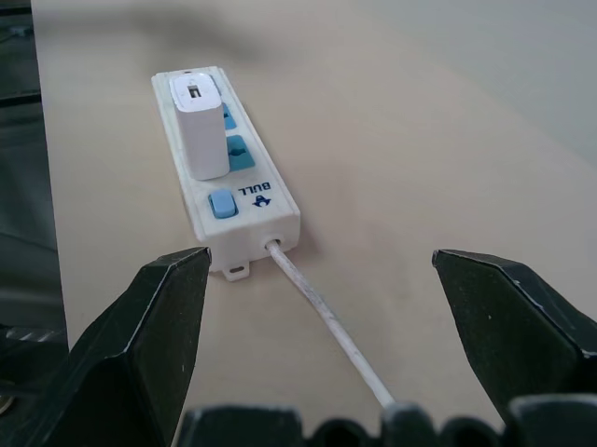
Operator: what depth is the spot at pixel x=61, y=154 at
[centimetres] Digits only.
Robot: 28.0
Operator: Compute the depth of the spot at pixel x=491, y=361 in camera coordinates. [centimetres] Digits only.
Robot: 7.7
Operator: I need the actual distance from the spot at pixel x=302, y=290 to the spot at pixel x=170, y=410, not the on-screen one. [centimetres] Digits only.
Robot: 13.0
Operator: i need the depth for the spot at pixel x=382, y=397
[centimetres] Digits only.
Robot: 14.6
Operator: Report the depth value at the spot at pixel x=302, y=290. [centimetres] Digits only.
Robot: 19.6
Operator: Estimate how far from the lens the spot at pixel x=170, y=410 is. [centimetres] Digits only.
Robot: 6.9
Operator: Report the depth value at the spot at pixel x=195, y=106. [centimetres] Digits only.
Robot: 18.2
